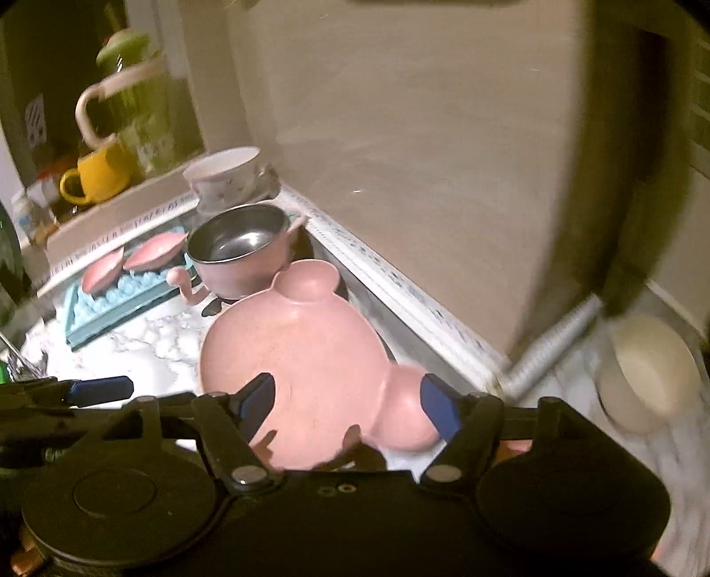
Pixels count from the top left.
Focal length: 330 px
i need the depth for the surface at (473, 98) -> 13.2 cm
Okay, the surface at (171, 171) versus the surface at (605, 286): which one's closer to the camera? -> the surface at (605, 286)
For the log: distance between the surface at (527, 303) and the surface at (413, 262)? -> 10.5 cm
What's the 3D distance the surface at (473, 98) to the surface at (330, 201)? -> 21.9 cm
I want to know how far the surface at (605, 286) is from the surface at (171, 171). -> 59.5 cm
